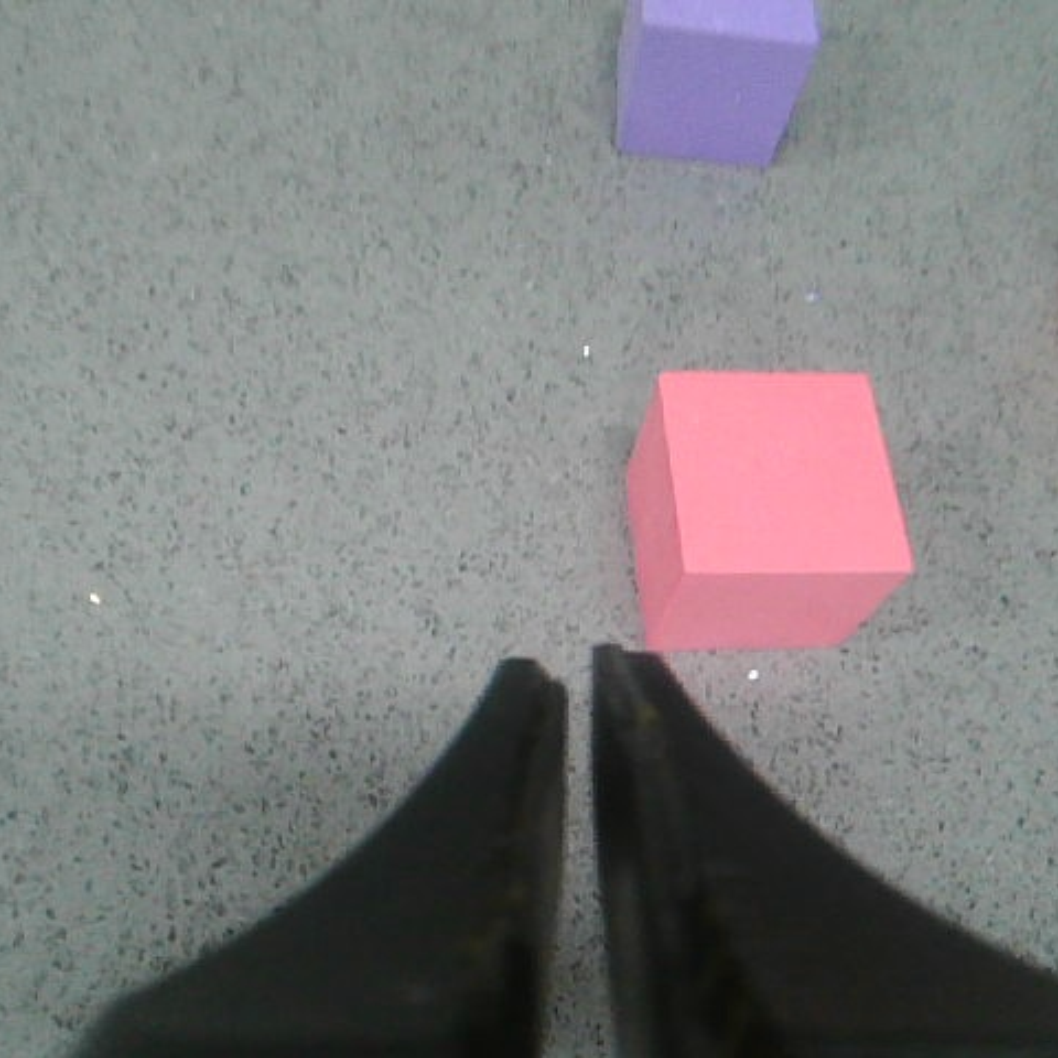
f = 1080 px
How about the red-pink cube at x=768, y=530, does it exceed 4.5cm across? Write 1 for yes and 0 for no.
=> 1
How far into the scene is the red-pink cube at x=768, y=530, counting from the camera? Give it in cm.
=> Somewhere near 27.7cm.
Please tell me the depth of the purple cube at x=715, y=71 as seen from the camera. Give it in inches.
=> The depth is 15.0in.
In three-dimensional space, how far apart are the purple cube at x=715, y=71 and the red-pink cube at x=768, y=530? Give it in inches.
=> The distance is about 7.4in.
